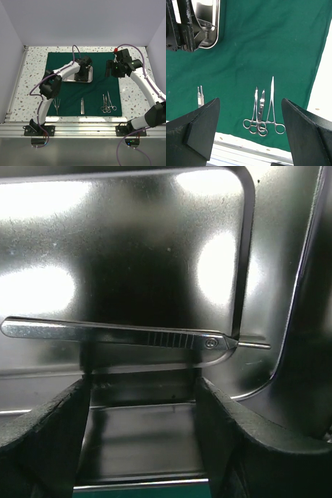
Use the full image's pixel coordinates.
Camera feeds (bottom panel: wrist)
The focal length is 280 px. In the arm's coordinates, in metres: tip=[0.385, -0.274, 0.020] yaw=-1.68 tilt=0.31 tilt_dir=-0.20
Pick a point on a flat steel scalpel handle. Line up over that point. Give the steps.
Flat steel scalpel handle: at (118, 335)
Where the gripper would land: (143, 381)
Offset right in the image ≈ -0.012 m
Offset up in the image ≈ 0.027 m
Image right, in the arm's axes = (cos(yaw), sin(yaw)) = (cos(-1.68), sin(-1.68)) = (-0.109, -0.994)
Image up, in the arm's axes = (-sin(yaw), cos(yaw)) = (0.994, -0.109)
Move = offset right · image right + offset up · image up = -0.012 · (-0.109, -0.994) + 0.027 · (0.994, -0.109) = (0.028, 0.009) m
Goal = tip + move = (0.385, -0.274) + (0.028, 0.009) = (0.413, -0.265) m
Distance to move = √(0.028² + 0.009²) = 0.029 m
Already lined up (within 0.02 m)? 0.029 ≥ 0.02, so no
